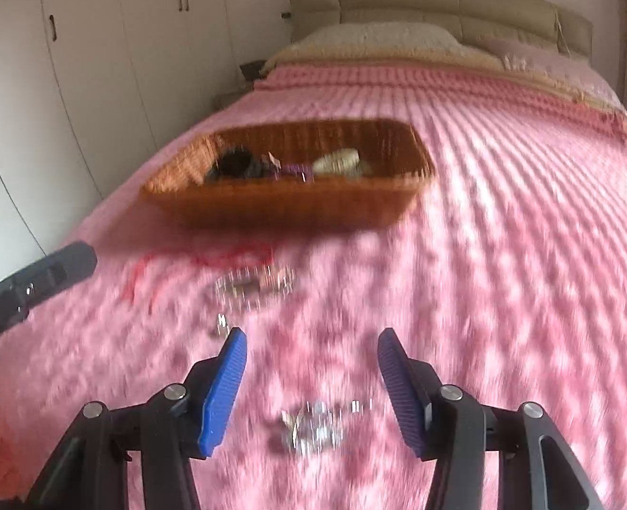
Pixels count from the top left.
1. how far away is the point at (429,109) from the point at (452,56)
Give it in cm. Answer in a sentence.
The distance from the point at (452,56) to the point at (429,109) is 57.1 cm.
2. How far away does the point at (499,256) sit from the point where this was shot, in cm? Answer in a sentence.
Measured from the camera, the point at (499,256) is 22.9 cm away.
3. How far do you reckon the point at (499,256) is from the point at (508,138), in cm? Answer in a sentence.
A string stretched from the point at (499,256) to the point at (508,138) would measure 37.7 cm.
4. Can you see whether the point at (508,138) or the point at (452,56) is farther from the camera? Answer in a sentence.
Of the point at (508,138) and the point at (452,56), the one farther from the camera is the point at (452,56).
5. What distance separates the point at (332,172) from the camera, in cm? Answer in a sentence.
From where the picture was taken, the point at (332,172) is about 30.5 cm away.
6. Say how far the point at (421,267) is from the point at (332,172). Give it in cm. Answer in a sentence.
From the point at (421,267) to the point at (332,172) it is 14.0 cm.
